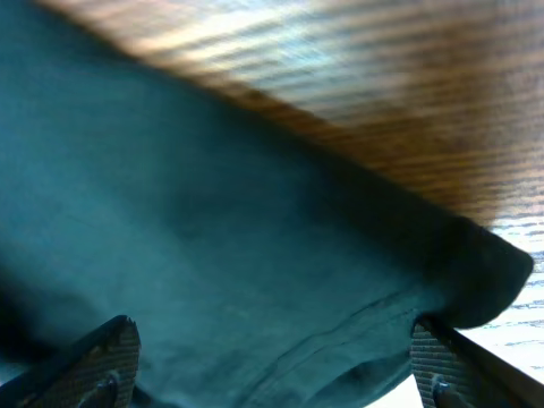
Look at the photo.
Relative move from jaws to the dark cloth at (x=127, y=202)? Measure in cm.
5.1 to the left; 1.8 up; 4.4 forward
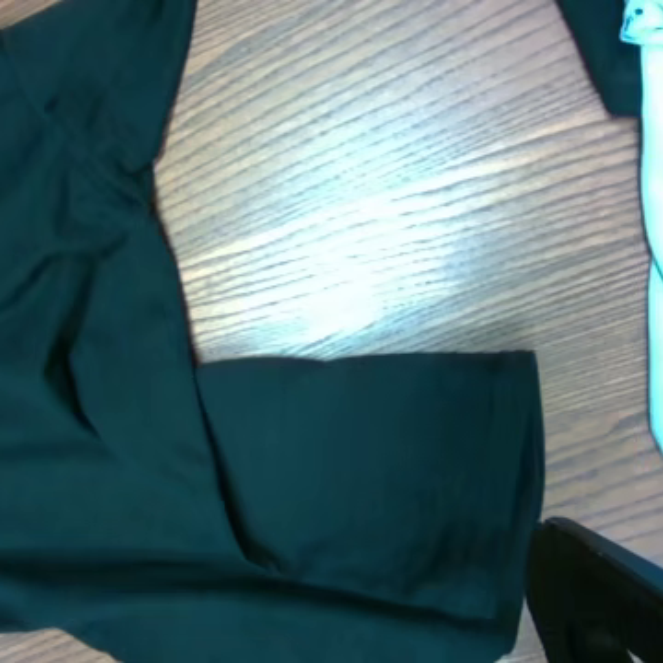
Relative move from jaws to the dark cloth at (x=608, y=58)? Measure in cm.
19.2 to the right; 7.2 up; 27.8 forward
